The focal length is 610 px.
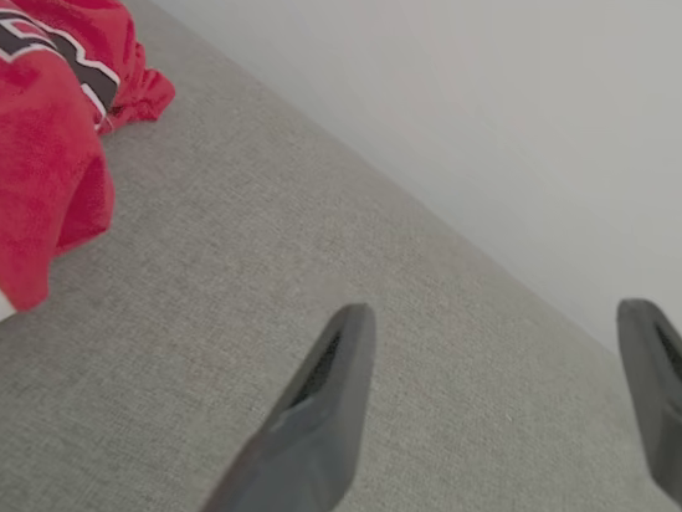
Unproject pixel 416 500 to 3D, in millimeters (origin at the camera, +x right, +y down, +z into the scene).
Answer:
(31, 100, 254)

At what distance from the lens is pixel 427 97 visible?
56.9 cm

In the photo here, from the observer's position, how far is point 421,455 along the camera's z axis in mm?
270

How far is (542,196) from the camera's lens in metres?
0.59

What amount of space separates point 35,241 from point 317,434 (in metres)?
0.14

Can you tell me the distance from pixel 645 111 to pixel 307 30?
1.044 feet

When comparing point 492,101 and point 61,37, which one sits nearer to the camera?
point 61,37

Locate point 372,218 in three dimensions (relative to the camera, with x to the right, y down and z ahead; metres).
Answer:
(0.019, -0.023, 0.389)

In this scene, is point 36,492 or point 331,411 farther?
point 36,492

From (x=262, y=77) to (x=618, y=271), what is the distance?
40.9 centimetres

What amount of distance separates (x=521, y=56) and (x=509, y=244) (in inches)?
7.81

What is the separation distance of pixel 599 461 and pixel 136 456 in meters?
0.25

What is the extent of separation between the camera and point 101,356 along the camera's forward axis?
23.4 centimetres

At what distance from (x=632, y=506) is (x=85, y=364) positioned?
0.928ft

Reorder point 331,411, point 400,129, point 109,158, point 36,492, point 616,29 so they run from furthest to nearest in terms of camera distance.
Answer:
point 400,129 → point 616,29 → point 109,158 → point 36,492 → point 331,411

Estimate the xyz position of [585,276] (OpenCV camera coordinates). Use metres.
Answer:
(0.261, 0.024, 0.629)

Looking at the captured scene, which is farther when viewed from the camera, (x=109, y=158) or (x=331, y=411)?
(x=109, y=158)

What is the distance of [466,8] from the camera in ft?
1.69

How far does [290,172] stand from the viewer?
1.224 feet

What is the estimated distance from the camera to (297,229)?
337mm

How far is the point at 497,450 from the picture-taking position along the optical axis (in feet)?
0.97

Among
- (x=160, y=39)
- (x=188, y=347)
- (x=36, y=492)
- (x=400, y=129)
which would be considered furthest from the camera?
(x=400, y=129)

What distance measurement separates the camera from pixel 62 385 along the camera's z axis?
222 millimetres
